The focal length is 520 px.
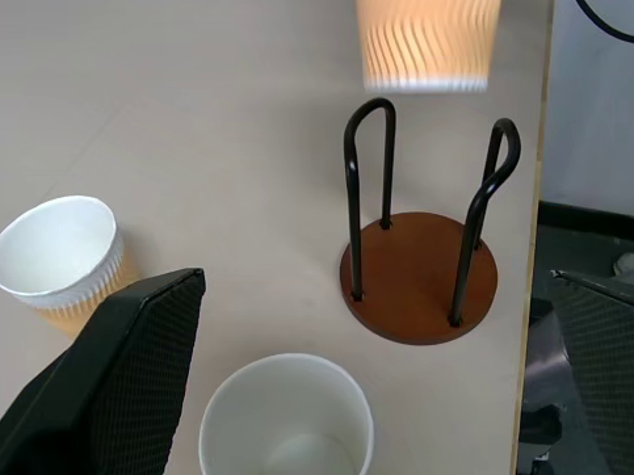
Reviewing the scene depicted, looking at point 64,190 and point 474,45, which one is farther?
point 64,190

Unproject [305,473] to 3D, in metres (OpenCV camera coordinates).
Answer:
(-0.006, 0.127, 0.274)

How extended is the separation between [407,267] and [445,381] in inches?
3.22

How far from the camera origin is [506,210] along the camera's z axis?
37.8cm

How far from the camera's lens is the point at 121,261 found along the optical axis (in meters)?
0.301

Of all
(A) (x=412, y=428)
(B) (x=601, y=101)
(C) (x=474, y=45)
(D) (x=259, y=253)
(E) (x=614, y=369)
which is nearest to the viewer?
(E) (x=614, y=369)

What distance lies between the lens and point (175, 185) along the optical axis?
1.420 feet

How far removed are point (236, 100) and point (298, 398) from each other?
12.98 inches

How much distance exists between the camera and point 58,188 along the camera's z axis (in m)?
0.449

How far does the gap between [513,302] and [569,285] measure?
0.820 feet

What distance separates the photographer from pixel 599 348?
86mm

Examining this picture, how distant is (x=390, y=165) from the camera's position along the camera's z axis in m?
0.326

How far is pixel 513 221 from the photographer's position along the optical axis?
371 mm

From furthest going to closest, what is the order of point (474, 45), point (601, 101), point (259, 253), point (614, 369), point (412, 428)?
point (601, 101) > point (259, 253) > point (412, 428) > point (474, 45) > point (614, 369)

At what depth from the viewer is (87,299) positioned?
28.7cm

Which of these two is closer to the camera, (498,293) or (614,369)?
(614,369)

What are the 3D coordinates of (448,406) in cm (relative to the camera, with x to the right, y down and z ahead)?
(7.6, 9.8, 29.5)

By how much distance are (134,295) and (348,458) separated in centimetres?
22.6

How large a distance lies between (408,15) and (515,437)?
0.739ft

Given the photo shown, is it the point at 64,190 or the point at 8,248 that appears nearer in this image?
the point at 8,248

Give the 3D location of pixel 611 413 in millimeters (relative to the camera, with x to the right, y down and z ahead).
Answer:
(47, 29, 82)

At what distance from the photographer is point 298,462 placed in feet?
0.910

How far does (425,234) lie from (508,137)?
122 millimetres
